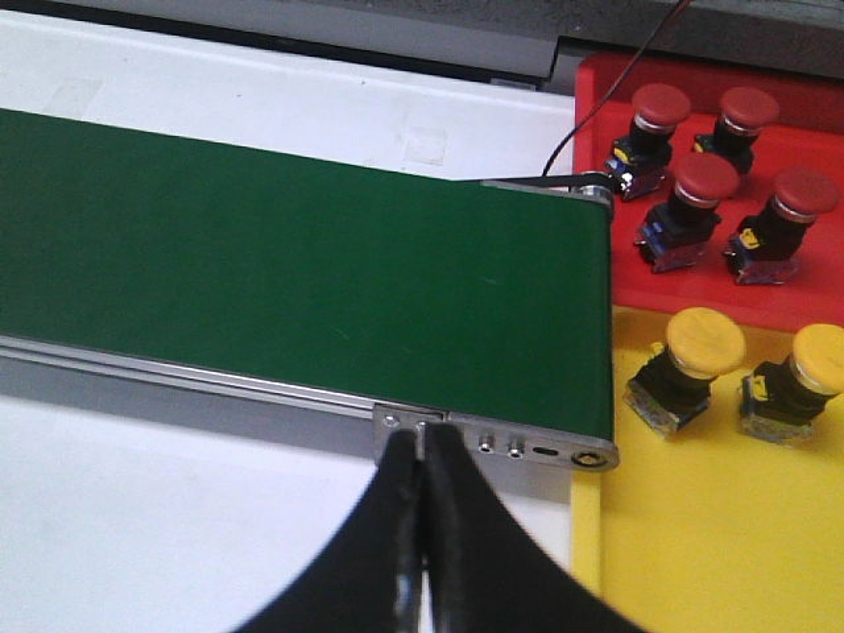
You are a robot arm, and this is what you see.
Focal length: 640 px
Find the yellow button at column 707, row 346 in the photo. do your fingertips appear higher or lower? lower
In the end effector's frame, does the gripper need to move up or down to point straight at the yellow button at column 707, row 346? down
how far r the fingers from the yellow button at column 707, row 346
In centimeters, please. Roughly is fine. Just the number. 24
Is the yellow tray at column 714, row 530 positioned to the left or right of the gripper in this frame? right
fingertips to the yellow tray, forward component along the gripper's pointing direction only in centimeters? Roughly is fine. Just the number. 17
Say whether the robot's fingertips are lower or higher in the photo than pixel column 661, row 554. higher
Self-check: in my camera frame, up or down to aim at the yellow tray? down
